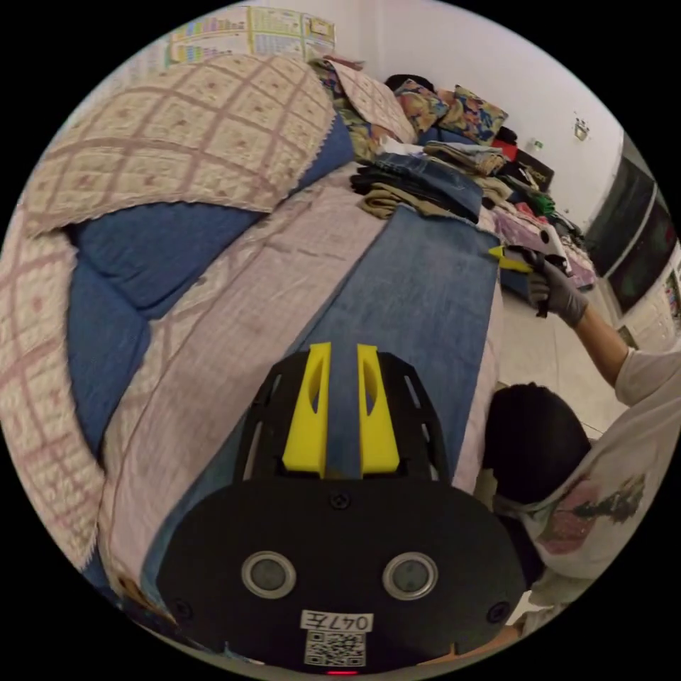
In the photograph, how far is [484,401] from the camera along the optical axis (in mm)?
327

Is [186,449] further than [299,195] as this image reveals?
No

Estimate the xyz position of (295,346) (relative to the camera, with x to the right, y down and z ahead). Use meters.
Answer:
(-0.092, 0.002, 0.381)

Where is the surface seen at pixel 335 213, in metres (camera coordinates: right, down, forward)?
(-0.026, -0.443, 0.584)

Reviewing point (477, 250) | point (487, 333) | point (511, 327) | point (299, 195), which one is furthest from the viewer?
point (511, 327)

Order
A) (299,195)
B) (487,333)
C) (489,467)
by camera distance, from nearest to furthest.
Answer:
1. (489,467)
2. (487,333)
3. (299,195)

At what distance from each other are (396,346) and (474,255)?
15.97 inches

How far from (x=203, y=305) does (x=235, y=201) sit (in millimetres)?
299

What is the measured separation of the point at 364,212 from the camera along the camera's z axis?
0.590 metres

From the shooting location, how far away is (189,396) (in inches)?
13.02

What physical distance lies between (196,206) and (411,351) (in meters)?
0.612

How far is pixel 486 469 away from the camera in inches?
10.84

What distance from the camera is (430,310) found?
1.325 feet

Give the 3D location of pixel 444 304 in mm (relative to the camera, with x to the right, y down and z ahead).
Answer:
(227, -92, 409)

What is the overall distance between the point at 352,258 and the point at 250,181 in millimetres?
386

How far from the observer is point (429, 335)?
37.9cm

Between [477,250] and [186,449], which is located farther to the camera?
[477,250]

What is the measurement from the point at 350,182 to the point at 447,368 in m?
0.841

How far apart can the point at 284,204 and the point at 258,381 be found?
65.3 cm

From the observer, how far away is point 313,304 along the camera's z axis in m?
0.427

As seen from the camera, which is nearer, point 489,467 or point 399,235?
point 489,467

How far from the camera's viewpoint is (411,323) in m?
0.392

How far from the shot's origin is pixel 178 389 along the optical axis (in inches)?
13.22
